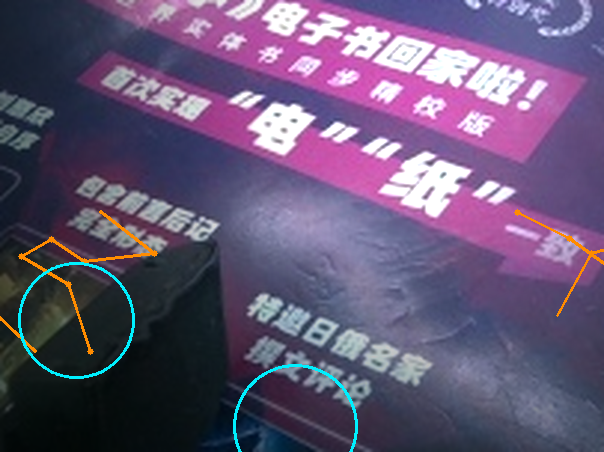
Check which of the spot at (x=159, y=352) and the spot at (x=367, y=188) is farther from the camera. spot at (x=367, y=188)
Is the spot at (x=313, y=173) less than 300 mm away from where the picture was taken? yes
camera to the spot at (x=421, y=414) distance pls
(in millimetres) 92
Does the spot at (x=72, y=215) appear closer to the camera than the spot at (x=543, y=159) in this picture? no
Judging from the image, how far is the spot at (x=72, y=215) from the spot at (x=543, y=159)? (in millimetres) 87
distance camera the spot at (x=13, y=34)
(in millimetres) 157
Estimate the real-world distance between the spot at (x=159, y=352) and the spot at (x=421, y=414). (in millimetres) 40
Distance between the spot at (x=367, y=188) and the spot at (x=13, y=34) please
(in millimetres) 92
